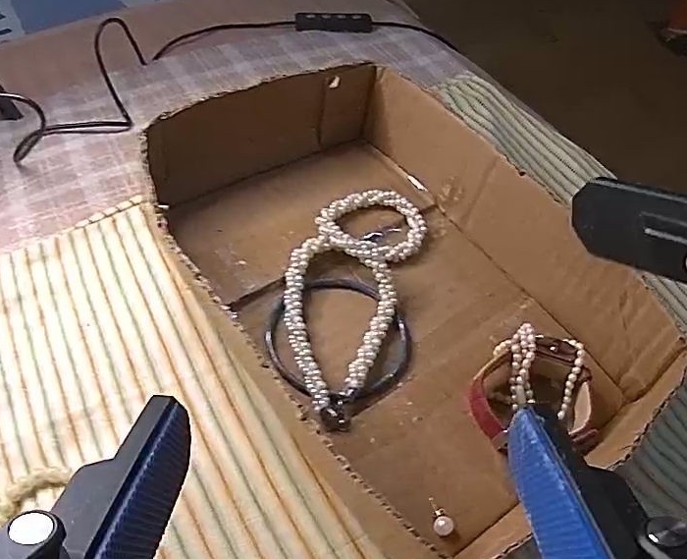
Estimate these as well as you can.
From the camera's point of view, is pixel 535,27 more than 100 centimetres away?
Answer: Yes.
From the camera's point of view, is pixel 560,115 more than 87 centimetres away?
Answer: Yes.
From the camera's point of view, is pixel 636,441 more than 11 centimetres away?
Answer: Yes.
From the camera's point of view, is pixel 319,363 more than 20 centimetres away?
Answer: Yes.
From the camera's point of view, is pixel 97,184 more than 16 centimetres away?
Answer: Yes.
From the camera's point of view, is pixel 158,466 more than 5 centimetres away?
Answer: Yes.
